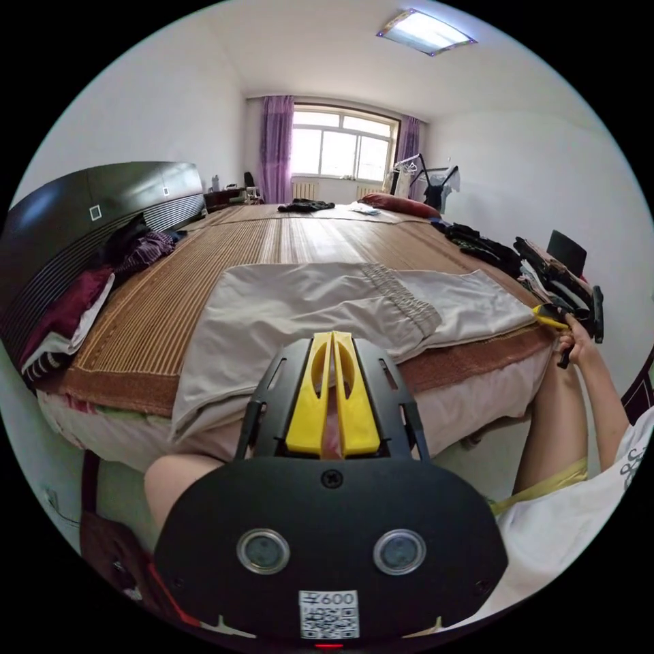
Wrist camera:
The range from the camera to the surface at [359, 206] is two hundred fifteen centimetres.
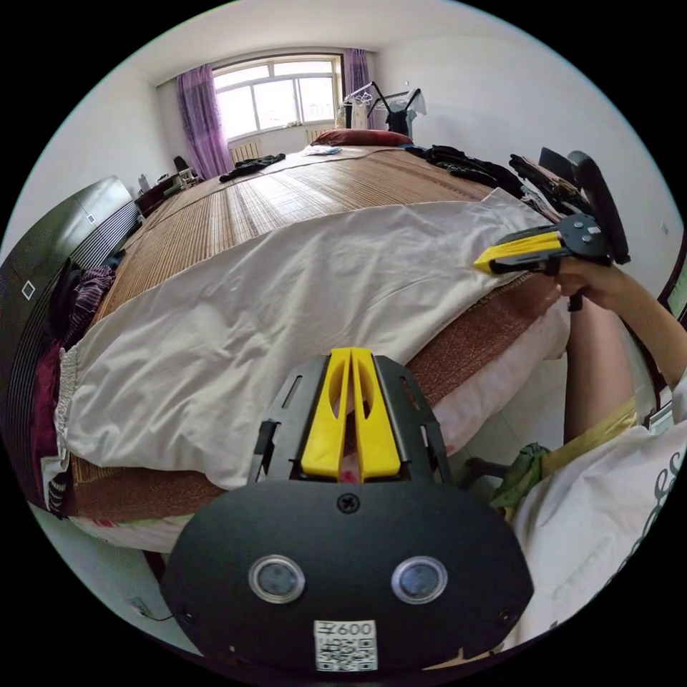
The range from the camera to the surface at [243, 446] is twenty-one centimetres.
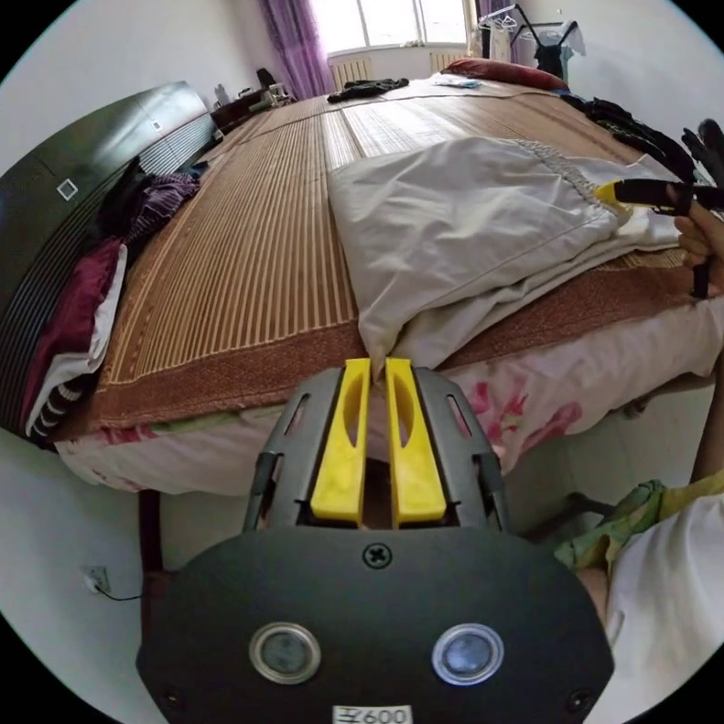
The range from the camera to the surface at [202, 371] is thirty-five centimetres.
